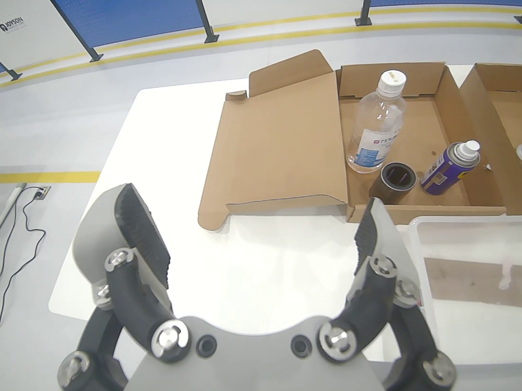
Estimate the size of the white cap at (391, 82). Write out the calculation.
Physical size ~ 3.4 cm
Opposite edges: (387, 97), (396, 70)
Size in the image = sqrt((396 - 387)**2 + (97 - 70)**2) = 28 px
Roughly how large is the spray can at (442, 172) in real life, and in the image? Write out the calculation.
Physical size ~ 11.0 cm
Opposite edges: (423, 189), (478, 143)
Size in the image = sqrt((478 - 423)**2 + (189 - 143)**2) = 72 px
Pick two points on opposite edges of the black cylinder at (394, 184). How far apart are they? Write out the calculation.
Physical size ~ 4.6 cm
Opposite edges: (378, 175), (407, 192)
Size in the image = sqrt((407 - 378)**2 + (192 - 175)**2) = 34 px
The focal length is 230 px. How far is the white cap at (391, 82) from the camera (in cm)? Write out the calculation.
Depth = focal length * physical size / size in the image = 230 * 3.4 / 28 = 27.9 cm
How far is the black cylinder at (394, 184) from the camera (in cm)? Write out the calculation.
Depth = focal length * physical size / size in the image = 230 * 4.6 / 34 = 31.1 cm
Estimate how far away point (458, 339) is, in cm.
28.0
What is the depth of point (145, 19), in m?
2.23
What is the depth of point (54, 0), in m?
2.06
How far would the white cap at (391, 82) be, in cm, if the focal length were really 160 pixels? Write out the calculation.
Depth = focal length * physical size / size in the image = 160 * 3.4 / 28 = 19.4 cm
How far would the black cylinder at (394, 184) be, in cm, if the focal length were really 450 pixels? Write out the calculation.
Depth = focal length * physical size / size in the image = 450 * 4.6 / 34 = 60.9 cm
